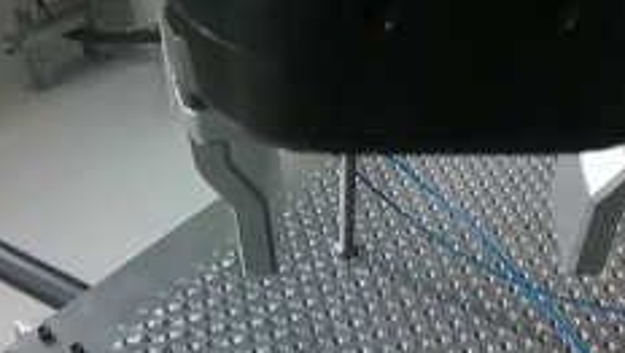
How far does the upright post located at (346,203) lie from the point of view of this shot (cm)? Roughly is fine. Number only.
62
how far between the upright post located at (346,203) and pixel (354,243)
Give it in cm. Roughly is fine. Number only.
5
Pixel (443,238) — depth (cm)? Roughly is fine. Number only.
66
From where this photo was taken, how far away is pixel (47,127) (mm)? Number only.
2139
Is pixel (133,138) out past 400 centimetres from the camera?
No
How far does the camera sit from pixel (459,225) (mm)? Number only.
673
